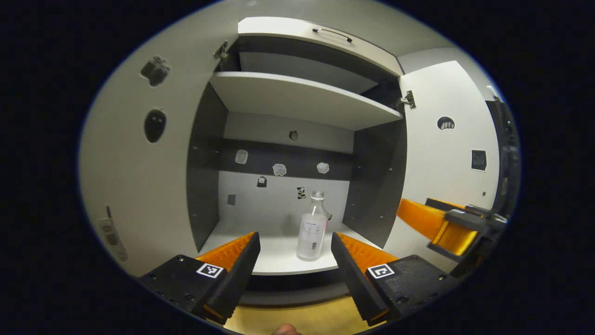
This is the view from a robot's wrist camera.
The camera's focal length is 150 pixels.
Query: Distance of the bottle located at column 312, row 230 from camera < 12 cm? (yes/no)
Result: No.
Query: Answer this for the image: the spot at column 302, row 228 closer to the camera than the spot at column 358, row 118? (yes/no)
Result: Yes.
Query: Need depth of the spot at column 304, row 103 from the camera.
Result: 35.5 cm, roughly.
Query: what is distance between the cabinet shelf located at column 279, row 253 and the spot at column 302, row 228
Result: Looks like 11.9 cm.
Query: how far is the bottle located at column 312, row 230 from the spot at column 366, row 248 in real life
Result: Close to 19.6 cm.
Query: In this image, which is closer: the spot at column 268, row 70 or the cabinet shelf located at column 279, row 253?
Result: That's the cabinet shelf located at column 279, row 253.
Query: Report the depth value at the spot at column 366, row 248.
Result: It's about 10.2 cm away.
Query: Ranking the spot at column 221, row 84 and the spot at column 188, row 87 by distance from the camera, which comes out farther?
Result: The spot at column 221, row 84 sits farther back.
